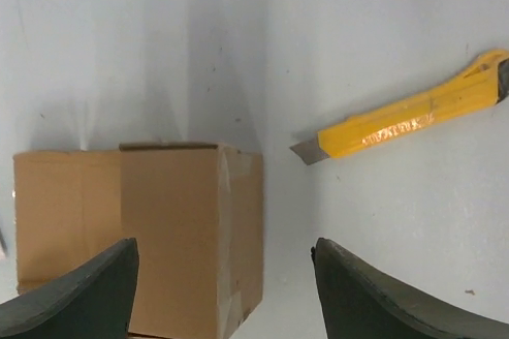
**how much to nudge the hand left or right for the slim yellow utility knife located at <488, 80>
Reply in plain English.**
Estimate: 16.2 centimetres to the right.

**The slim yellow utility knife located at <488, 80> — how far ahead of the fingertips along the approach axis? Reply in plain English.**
13.3 centimetres in the pointing direction.

